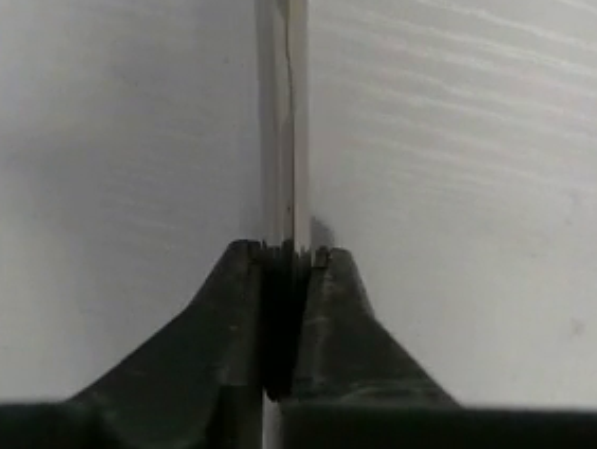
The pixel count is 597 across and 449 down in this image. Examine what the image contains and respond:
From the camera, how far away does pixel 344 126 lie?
5.57 inches

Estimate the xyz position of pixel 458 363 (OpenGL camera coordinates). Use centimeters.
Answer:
(3.2, -2.8, -16.8)

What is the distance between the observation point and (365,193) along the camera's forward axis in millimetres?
149

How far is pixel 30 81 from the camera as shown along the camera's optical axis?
0.139 metres

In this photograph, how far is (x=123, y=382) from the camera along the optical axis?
3.47 inches

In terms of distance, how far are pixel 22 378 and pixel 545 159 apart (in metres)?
0.113

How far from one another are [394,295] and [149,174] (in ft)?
0.169

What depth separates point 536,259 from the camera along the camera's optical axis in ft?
0.508

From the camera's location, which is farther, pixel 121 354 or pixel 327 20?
pixel 121 354

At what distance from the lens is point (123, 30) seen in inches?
5.25

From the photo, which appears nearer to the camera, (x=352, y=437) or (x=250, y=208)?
(x=352, y=437)

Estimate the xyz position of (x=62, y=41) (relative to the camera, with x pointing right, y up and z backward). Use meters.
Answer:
(-0.038, 0.030, -0.135)

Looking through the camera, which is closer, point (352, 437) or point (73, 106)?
point (352, 437)

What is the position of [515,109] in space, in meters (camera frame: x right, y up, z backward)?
(0.037, 0.020, -0.139)

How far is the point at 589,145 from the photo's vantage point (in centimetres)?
14.2

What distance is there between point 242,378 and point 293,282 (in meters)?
0.038

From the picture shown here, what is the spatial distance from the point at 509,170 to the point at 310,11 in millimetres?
45

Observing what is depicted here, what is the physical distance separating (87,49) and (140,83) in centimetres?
1.0

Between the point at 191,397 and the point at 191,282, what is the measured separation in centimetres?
7.8

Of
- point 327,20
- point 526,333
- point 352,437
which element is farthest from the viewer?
point 526,333

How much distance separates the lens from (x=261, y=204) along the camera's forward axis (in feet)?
0.492

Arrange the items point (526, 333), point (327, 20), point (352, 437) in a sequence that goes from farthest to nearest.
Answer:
point (526, 333) → point (327, 20) → point (352, 437)

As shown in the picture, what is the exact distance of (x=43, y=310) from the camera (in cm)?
16.4
